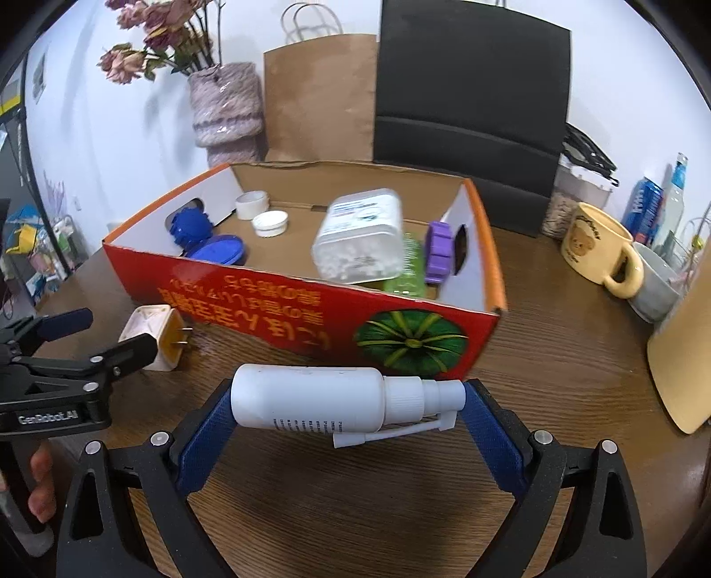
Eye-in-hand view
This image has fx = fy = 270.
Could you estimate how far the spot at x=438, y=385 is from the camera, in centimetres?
10.4
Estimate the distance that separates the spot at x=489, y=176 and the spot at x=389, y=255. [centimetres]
23.4
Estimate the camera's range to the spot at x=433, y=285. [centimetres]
22.5
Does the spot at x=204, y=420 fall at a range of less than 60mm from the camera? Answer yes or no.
No
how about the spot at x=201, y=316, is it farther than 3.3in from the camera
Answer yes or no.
Yes
